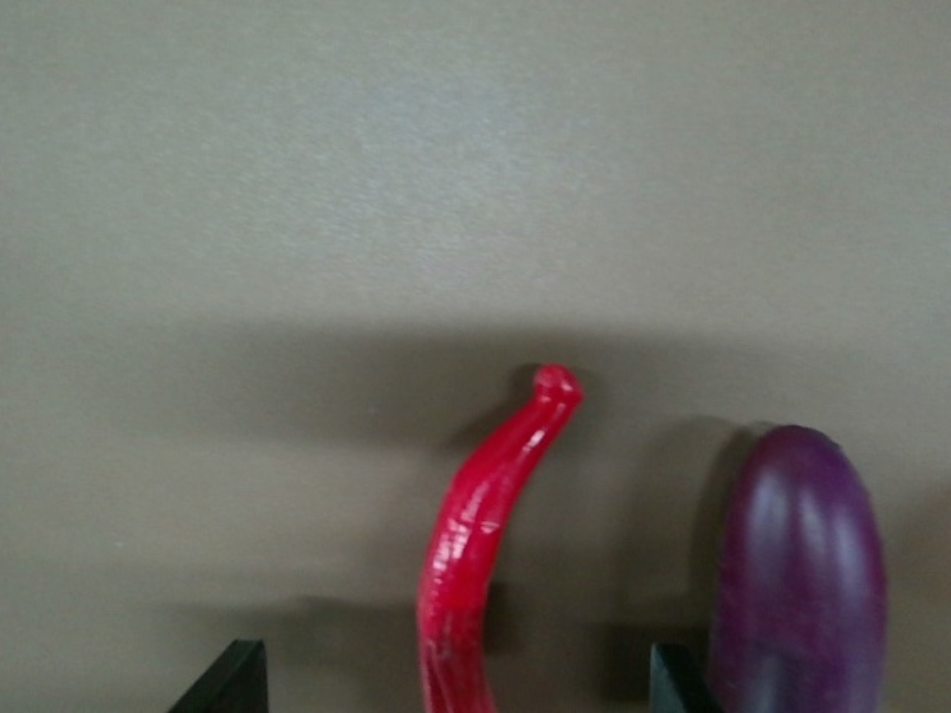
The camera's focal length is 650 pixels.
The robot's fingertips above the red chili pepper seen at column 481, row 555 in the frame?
no
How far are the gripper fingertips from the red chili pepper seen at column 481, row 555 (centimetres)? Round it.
3
